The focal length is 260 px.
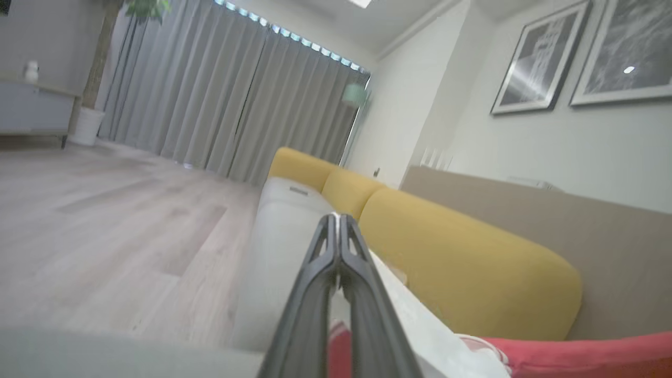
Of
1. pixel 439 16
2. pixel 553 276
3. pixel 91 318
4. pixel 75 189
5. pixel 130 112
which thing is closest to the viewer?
pixel 553 276

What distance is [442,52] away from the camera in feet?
6.540

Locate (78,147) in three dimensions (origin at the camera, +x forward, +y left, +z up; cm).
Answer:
(230.2, 241.4, 49.5)

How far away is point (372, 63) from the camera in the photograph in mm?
3658

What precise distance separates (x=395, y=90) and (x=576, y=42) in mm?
1606

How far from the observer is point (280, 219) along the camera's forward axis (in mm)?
1224

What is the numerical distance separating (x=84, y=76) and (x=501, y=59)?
3.756 metres

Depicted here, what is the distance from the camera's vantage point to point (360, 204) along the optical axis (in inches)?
70.58

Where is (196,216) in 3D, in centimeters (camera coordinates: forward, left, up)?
(181.5, 99.0, -11.5)

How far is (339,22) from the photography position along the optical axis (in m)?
3.187

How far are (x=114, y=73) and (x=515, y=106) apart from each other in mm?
4118

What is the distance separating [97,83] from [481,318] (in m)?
3.534

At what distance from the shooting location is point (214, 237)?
5.218ft

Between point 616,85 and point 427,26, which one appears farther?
point 427,26

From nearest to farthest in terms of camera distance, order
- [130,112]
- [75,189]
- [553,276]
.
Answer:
[553,276] < [75,189] < [130,112]

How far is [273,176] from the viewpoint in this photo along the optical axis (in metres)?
2.864

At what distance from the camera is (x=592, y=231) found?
769 mm

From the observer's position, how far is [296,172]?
2.847m

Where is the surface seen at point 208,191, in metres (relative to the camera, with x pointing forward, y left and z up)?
(2.536, 1.261, 0.090)

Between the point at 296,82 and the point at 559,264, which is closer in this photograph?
the point at 559,264

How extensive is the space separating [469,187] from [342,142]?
2668 mm

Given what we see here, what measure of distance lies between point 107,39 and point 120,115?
1000 millimetres
